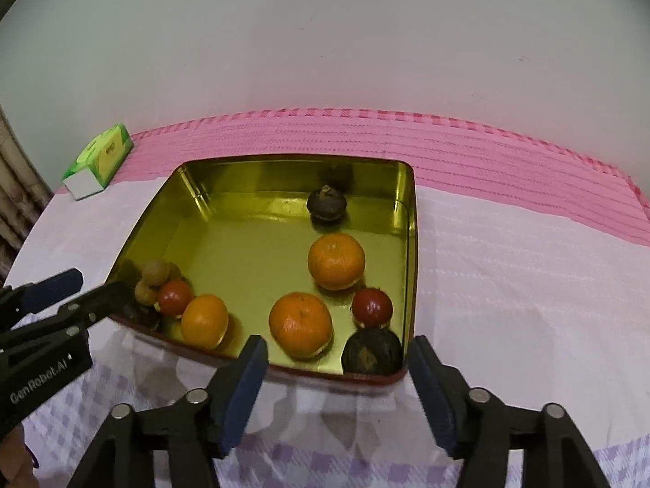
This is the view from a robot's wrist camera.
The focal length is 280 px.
**When the orange at column 337, row 261 is pulled away from the red tomato at column 176, row 295, which side of the orange at column 337, row 261 goes first, right or left? Answer in JSON.**
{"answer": "right"}

**If the orange at column 337, row 261 is struck on the side facing toward the red tomato at column 176, row 295, which way does it get knocked from the camera's view, right or left? Answer in JSON.**
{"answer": "right"}

